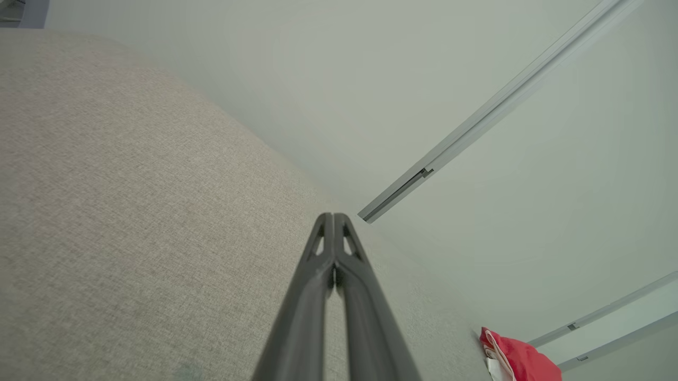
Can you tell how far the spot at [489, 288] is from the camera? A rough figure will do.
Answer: 99cm, roughly.
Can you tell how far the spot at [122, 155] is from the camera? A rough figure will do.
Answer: 21cm, roughly.
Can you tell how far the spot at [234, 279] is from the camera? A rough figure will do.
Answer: 21cm, roughly.
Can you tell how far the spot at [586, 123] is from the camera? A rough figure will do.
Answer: 68cm, roughly.
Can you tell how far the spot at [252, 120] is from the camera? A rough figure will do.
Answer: 67cm, roughly.
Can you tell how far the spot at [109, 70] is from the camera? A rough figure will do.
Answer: 29cm, roughly.
